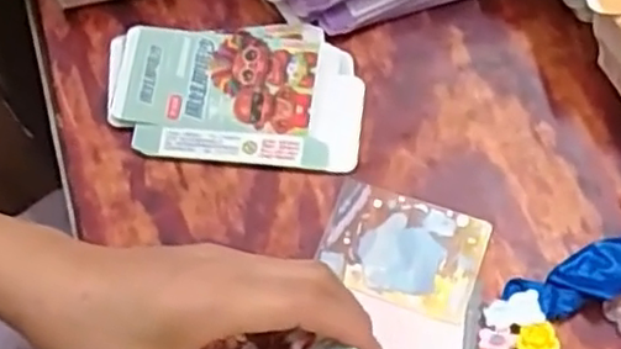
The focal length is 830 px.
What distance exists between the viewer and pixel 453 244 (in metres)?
0.459

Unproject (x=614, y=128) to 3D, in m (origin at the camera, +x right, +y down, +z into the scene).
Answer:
(0.183, -0.028, 0.491)

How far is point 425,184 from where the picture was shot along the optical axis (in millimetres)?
477

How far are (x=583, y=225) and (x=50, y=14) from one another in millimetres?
360

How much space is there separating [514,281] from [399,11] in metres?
0.194

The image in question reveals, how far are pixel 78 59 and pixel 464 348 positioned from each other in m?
0.299

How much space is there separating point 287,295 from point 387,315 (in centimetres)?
10.7

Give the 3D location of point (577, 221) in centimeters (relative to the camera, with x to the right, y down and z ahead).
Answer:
(15.2, 2.7, 46.5)

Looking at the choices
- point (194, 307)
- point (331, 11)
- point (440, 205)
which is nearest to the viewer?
point (194, 307)

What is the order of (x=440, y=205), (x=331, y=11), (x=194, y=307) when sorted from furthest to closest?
(x=331, y=11), (x=440, y=205), (x=194, y=307)

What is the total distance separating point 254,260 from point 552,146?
21.2cm

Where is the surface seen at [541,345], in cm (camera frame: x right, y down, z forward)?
(12.1, 9.0, 42.5)

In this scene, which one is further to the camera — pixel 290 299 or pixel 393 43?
pixel 393 43

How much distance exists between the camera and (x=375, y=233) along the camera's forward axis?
46.5 centimetres

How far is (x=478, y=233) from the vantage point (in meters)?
0.462

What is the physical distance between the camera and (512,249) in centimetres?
45.7

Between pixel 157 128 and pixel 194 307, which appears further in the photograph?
pixel 157 128

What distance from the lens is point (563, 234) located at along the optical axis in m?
0.462

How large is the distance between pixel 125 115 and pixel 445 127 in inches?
7.58

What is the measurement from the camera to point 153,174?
0.491 metres

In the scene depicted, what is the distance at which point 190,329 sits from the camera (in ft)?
1.138

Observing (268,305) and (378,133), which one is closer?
(268,305)

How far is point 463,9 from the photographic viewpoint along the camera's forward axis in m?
0.535
